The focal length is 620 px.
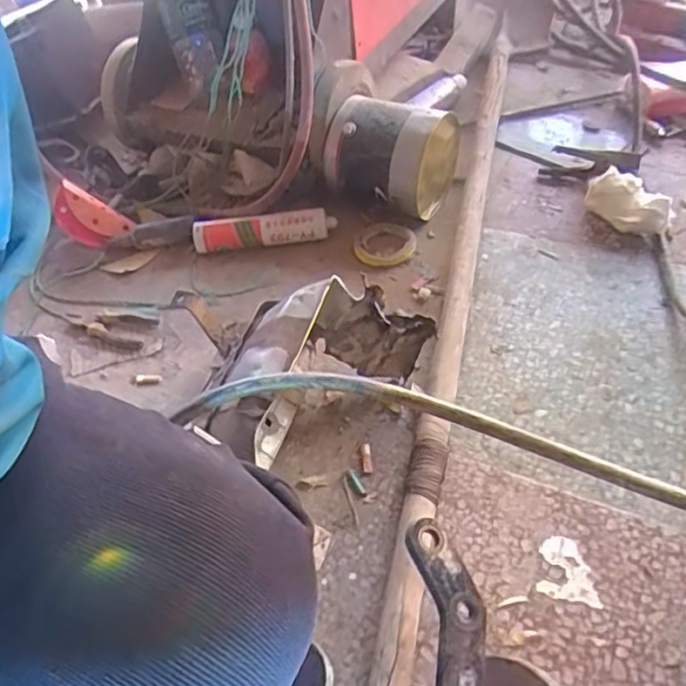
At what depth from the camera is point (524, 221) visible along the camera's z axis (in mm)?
978

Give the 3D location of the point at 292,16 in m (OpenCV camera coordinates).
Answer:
(-0.073, -0.468, 0.887)

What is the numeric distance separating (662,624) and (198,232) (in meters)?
0.78

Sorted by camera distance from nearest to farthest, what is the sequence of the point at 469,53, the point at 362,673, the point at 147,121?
the point at 362,673 → the point at 147,121 → the point at 469,53

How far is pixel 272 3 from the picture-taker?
3.353 ft

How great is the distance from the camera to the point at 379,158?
93.7cm

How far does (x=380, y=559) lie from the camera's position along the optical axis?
613mm

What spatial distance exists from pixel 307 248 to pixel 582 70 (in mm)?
879

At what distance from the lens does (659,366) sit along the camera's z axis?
747 millimetres

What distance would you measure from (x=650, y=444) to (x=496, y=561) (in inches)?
8.93

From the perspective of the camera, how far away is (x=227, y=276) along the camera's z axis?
939 millimetres

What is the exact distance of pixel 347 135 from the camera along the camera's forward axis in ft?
3.07

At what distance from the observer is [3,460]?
0.27 m

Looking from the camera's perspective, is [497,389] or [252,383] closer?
[252,383]

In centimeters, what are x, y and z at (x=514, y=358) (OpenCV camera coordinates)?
(21.6, 1.9, 77.5)

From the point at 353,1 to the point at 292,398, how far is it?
0.67 meters

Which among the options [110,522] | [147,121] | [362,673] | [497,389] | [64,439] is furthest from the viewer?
[147,121]

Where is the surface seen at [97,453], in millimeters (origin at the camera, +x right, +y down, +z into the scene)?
(-112, 50, 281)

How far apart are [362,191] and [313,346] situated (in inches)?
11.97

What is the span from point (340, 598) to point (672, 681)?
0.959ft

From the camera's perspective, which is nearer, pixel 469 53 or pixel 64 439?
pixel 64 439

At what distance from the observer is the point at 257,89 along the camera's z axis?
3.660 feet

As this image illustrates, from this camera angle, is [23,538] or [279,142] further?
[279,142]
